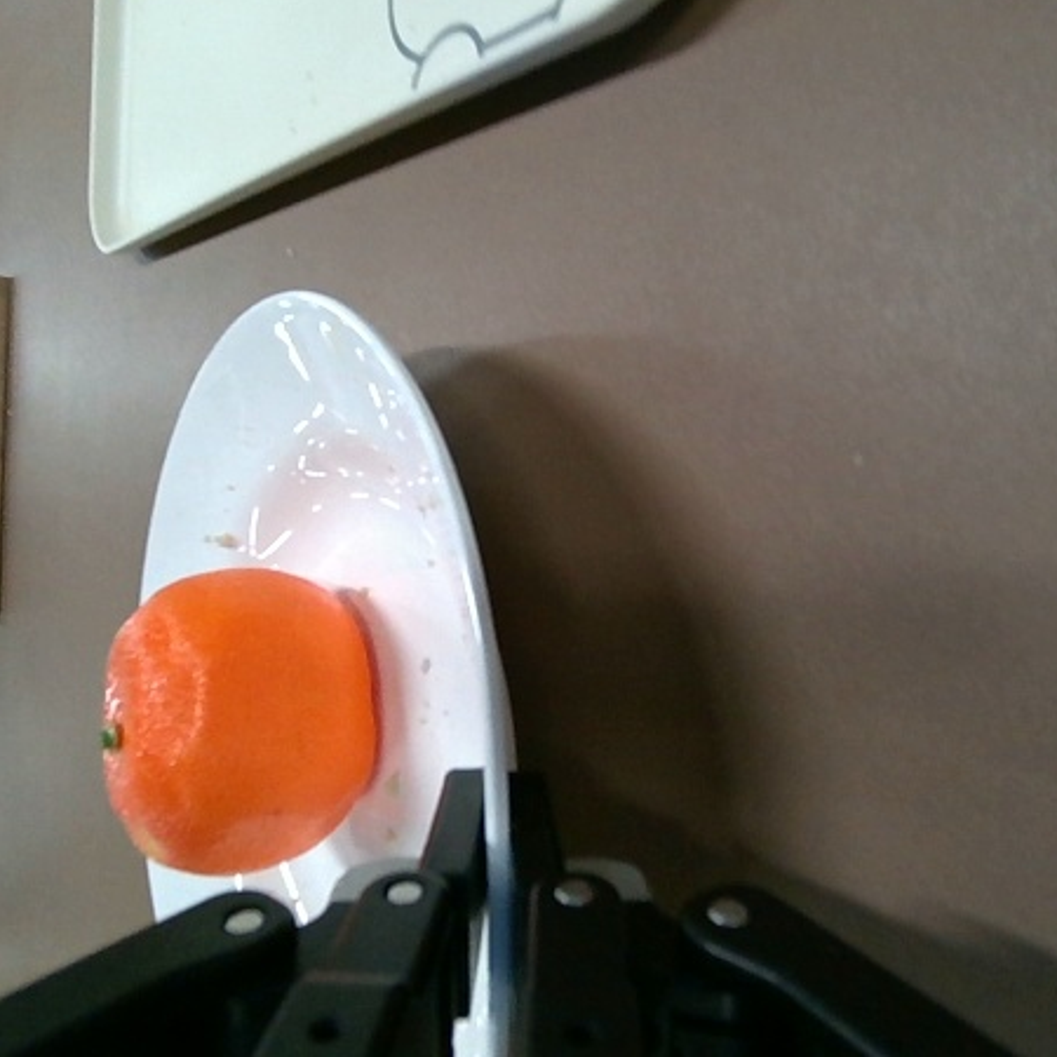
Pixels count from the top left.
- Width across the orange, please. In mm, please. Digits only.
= 64
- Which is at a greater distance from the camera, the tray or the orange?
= tray
